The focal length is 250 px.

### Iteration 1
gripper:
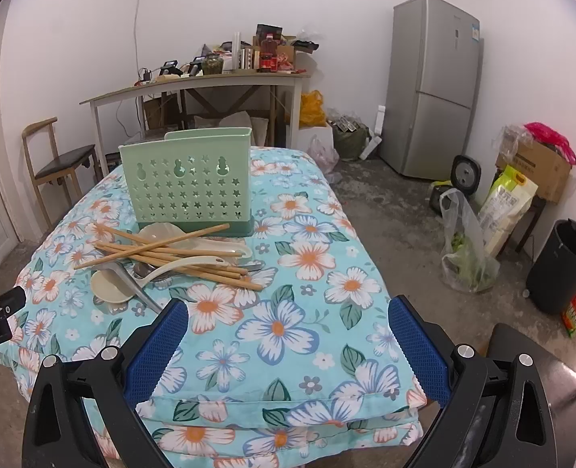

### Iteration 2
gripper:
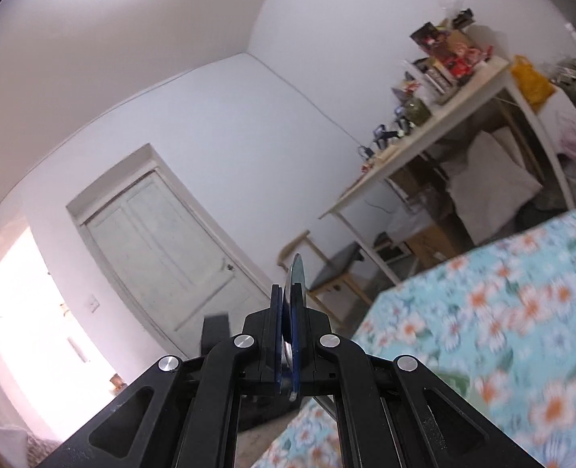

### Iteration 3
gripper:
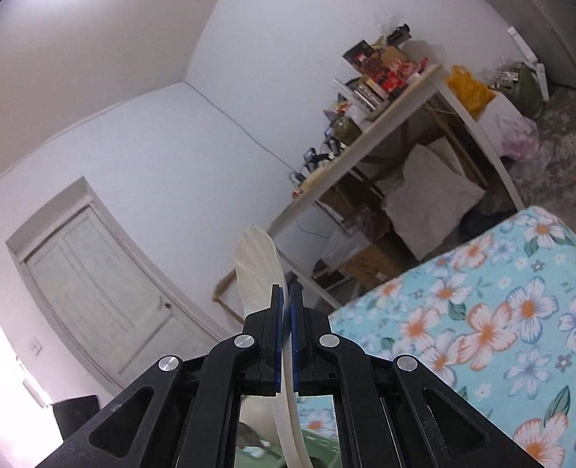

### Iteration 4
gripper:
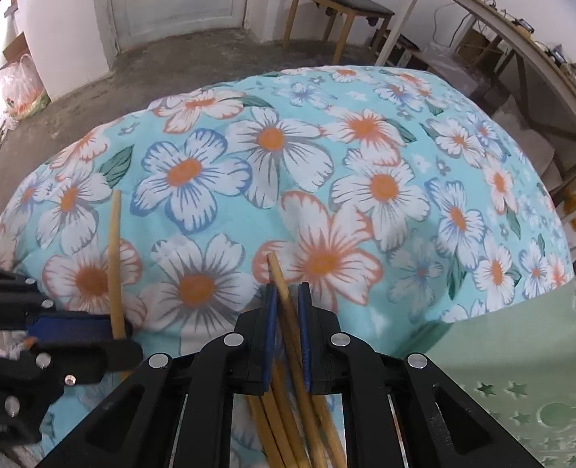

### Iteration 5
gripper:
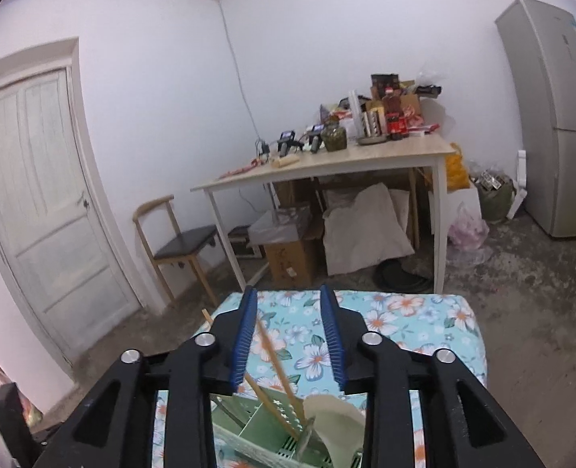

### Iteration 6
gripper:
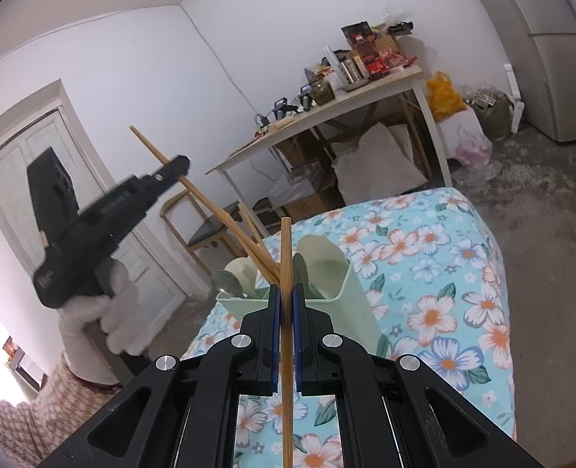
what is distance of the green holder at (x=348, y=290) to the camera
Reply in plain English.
Looks like 0.7 ft.
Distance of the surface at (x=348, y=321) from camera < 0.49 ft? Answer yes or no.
no
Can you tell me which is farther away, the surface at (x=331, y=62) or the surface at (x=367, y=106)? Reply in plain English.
That's the surface at (x=367, y=106).
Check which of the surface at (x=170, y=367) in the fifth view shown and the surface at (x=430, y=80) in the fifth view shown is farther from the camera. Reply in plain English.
The surface at (x=430, y=80) in the fifth view shown, by depth.
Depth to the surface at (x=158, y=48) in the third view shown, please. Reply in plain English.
About 5.5 ft.
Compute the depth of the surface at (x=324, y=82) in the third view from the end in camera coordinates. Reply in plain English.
The depth is 0.7 ft.
